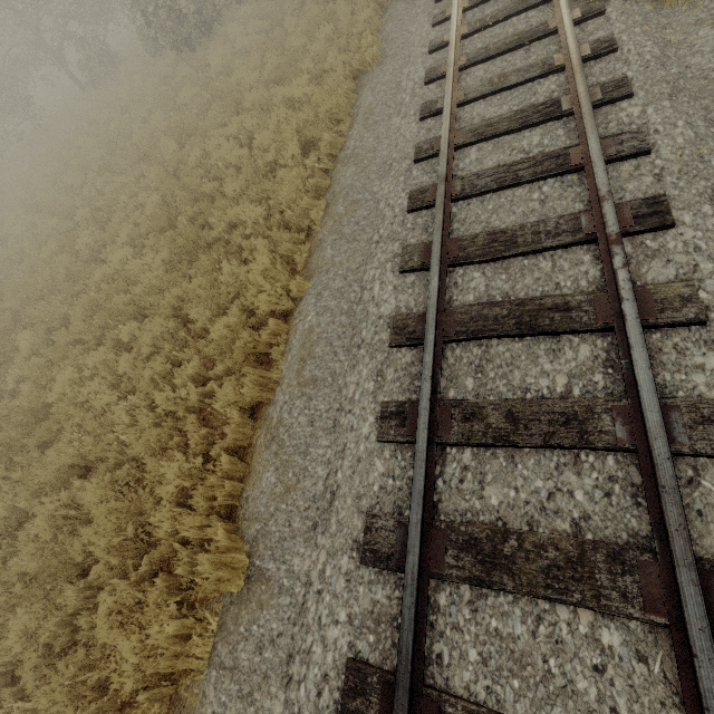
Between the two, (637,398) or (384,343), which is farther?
(384,343)

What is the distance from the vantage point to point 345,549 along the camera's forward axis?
299 centimetres

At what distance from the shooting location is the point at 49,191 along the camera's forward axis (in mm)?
14773

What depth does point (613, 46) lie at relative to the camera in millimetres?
4387

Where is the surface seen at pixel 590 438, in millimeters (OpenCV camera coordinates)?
(1688, 592, 2578)

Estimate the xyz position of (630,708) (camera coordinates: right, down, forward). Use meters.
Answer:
(1.51, 1.94, 1.96)

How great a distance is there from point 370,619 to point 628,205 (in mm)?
4182

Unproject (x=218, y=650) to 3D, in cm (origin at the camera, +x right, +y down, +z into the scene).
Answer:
(-125, 265, 321)

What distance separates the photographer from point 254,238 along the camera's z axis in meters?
6.86

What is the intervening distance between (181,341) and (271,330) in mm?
1936

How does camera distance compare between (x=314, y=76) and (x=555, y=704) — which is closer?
(x=555, y=704)

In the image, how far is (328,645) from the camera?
272 cm

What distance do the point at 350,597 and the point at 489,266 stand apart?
3297mm

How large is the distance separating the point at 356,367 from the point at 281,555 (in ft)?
6.44

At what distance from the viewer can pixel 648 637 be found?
81.0 inches

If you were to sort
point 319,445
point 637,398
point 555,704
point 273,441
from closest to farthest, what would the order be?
1. point 555,704
2. point 637,398
3. point 319,445
4. point 273,441

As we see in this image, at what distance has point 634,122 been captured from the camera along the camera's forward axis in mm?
3787

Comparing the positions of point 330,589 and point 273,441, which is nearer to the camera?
point 330,589

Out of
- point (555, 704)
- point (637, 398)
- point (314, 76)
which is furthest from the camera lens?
point (314, 76)

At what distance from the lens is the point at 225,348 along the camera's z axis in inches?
225

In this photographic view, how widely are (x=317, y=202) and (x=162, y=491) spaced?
16.2ft

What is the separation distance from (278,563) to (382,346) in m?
2.33

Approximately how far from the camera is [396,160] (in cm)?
534
